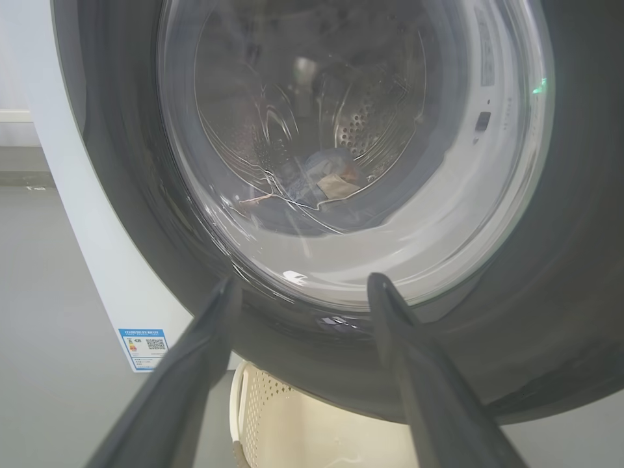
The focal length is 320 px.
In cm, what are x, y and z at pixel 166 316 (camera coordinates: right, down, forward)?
(-22.6, 13.0, 48.9)

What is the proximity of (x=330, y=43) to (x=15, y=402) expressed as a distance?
747 millimetres

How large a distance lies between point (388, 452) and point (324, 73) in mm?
552

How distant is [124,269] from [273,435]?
13.83 inches

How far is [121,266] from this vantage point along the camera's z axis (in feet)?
1.421

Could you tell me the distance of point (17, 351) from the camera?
0.603 meters

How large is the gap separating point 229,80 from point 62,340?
2.130 feet

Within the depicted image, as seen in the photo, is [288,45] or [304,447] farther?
[304,447]

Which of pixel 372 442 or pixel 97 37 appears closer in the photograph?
pixel 97 37

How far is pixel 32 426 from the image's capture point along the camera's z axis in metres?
0.485

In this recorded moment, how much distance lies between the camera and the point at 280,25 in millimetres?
306

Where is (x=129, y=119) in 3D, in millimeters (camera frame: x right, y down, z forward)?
(-177, -112, 313)

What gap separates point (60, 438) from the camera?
0.474m

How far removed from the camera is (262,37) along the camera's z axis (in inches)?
12.29

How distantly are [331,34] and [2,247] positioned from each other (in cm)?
106.8

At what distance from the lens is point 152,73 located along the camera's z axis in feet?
0.980

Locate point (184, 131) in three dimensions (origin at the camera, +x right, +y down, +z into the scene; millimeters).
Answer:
(-133, -107, 339)

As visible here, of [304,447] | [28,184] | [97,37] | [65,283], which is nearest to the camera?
[97,37]

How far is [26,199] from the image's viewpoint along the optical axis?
3.439 ft

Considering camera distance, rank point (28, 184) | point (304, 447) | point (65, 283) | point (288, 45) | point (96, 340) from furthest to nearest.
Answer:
point (28, 184)
point (65, 283)
point (96, 340)
point (304, 447)
point (288, 45)

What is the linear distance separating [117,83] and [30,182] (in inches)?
42.69

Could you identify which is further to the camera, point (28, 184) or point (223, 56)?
point (28, 184)

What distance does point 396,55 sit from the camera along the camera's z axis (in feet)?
1.095
